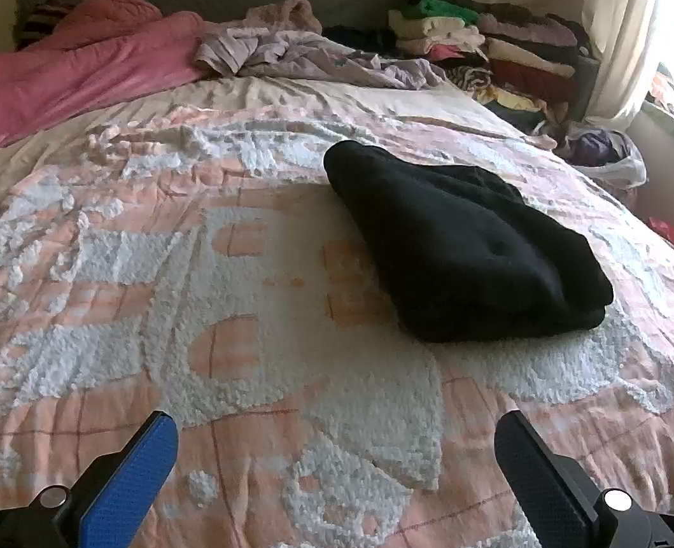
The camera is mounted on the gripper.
How far is the point at (361, 519) from me, looking through this camera?
Options: 8.0 centimeters | 16.1 centimeters

16.1 centimeters

How far is the point at (83, 210) from me, looking through this camera?
Options: 77.0 centimeters | 118.4 centimeters | 32.6 centimeters | 50.1 centimeters

32.6 centimeters

How far is the point at (154, 120) from me, looking through this camera?
Options: 24.8 centimeters | 113.0 centimeters | 52.9 centimeters

52.9 centimeters

How far is the point at (56, 34) from me, looking through this camera?
Options: 499.0 centimeters | 113.6 centimeters | 238.1 centimeters

113.6 centimeters

How far is the point at (207, 173) from me, looking through this camera?
Options: 16.7 centimeters | 63.3 centimeters | 26.1 centimeters | 40.6 centimeters

40.6 centimeters

